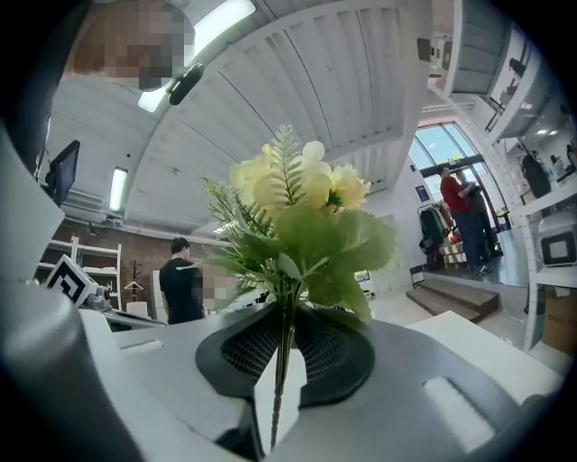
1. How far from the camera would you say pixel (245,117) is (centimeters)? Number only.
129.9
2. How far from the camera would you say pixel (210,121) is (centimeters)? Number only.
120.6
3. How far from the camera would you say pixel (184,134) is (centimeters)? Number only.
123.6
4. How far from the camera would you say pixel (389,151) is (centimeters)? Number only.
214.0
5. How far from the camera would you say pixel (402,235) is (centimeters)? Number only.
283.9
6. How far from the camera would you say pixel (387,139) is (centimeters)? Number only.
162.6
